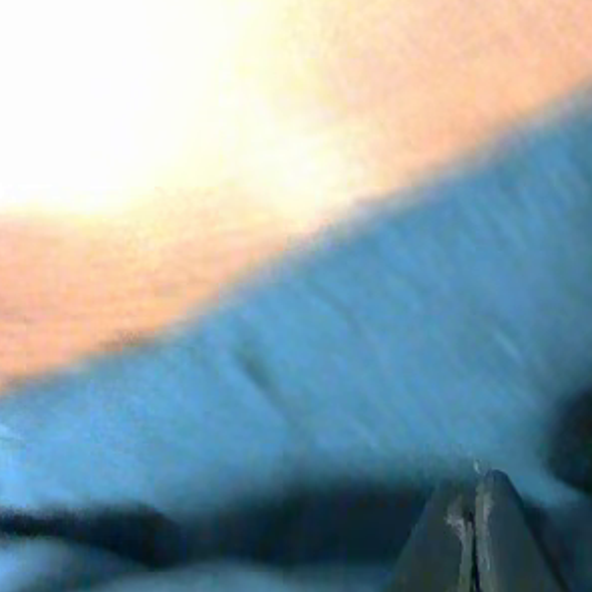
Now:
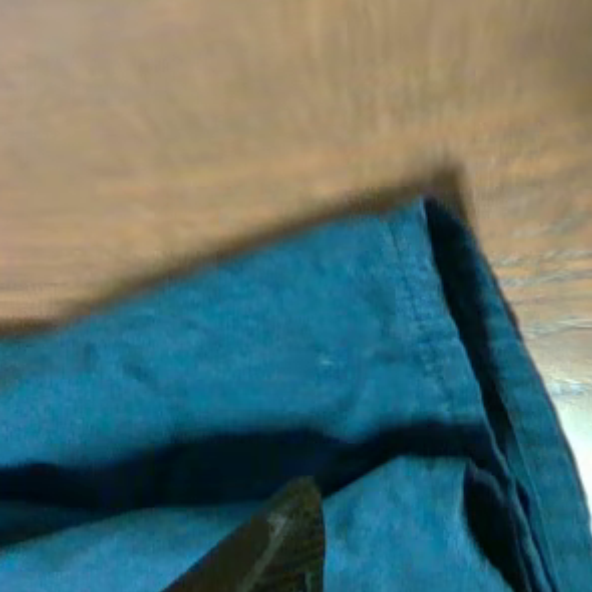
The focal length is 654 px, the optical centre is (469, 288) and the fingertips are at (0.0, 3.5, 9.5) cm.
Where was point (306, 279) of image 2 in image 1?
[493, 213]
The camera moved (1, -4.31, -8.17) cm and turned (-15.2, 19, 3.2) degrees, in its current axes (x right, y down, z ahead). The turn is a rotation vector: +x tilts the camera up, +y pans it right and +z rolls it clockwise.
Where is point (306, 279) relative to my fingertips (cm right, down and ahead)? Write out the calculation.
Match in image 1: (493, 213)
Lens distortion: small
Corrected for the turn = (493, 213) rotated by (15.2, -19, -3.2) degrees = (252, 22)
Disparity in y = 22 − 279 = -257 px
Pixels from centre = 22 − 288 = -266 px
Depth = (focal length × move down − pixels from centre × move ahead) ÷ disparity = (654 × (-4.31) − (-266) × (-8.17)) ÷ (-257) = (-2818.74 − 2173.22) ÷ (-257) = -4991.96 ÷ (-257) = 19.4 cm
Right of the camera = (x − centre x) × depth ÷ focal length = (306 − 469) × 19.4 ÷ 654 = -4.8 cm
Down from the camera = (y − centre y) × depth ÷ focal length = (279 − 288) × 19.4 ÷ 654 = -0.3 cm
Offset = (right, down, depth) − fingertips = (-4.8, -0.3, 19.4) − (0.0, 3.5, 9.5) = (-4.8, -3.8, 9.9) cm
Between the fingers? no
